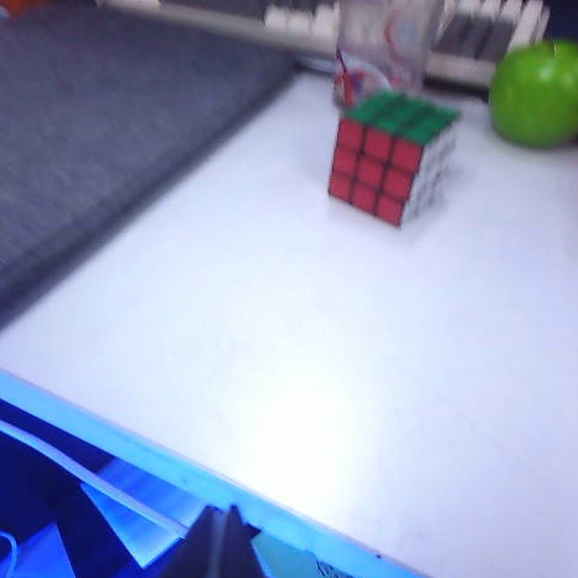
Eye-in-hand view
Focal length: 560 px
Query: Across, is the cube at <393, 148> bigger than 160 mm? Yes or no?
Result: No.
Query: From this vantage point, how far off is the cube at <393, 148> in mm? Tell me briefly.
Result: Around 324 mm.
